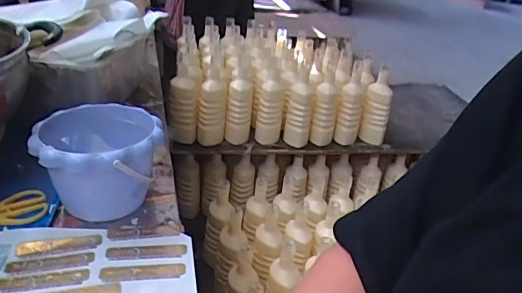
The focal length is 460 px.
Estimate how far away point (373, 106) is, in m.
1.35
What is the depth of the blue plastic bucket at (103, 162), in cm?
58.4
